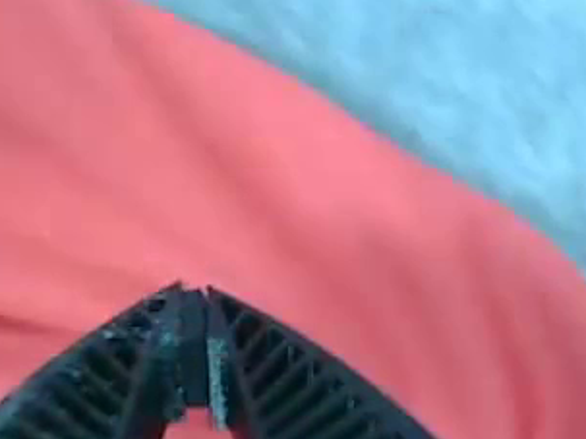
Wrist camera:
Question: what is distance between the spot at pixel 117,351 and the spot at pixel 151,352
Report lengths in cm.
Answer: 0.5 centimeters

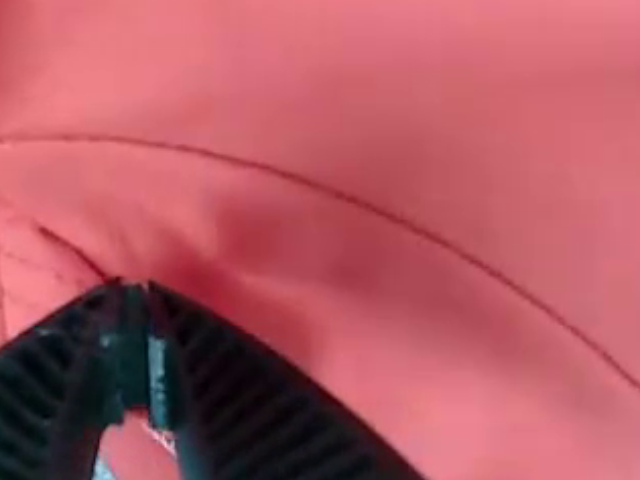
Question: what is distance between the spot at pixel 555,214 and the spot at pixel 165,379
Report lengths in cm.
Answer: 6.2 centimeters

